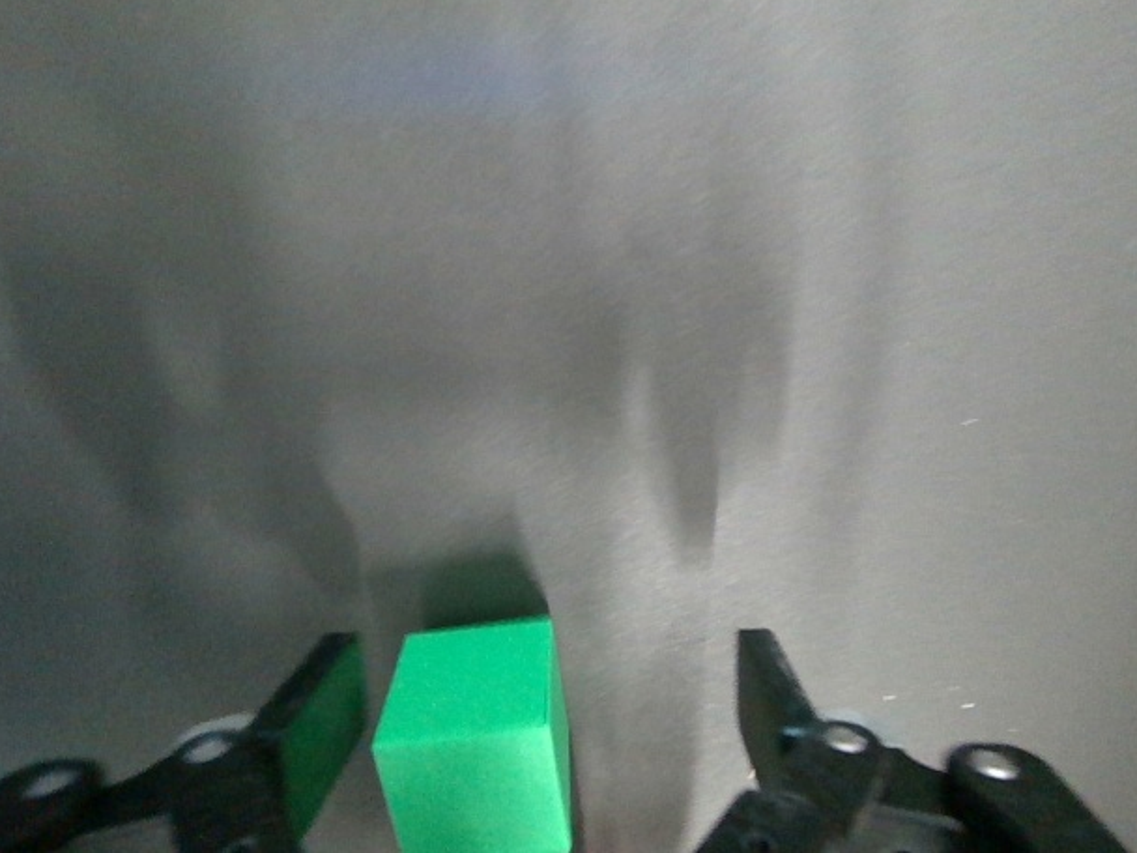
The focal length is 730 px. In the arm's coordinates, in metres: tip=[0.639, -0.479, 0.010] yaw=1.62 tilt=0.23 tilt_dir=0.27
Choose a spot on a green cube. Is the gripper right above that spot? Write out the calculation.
Green cube: pixel (475, 732)
Where the gripper would land: (551, 686)
Offset right in the picture ≈ -0.013 m
Offset up in the picture ≈ 0.011 m, ignoring height (the point only appears below the landing spot because of the viewpoint)
Picture right, in the arm's axes = (cos(yaw), sin(yaw)) = (cos(1.62), sin(1.62)) = (-0.049, 0.999)
Picture up, in the arm's axes = (-sin(yaw), cos(yaw)) = (-0.999, -0.049)
Move = offset right · picture right + offset up · picture up = -0.013 · (-0.049, 0.999) + 0.011 · (-0.999, -0.049) = (-0.010, -0.014) m
Target = tip + move = (0.639, -0.479) + (-0.010, -0.014) = (0.629, -0.493) m
Distance to move = √((-0.010)² + (-0.014)²) = 0.017 m
Lined up (within 0.02 m)? 0.017 < 0.02, so yes
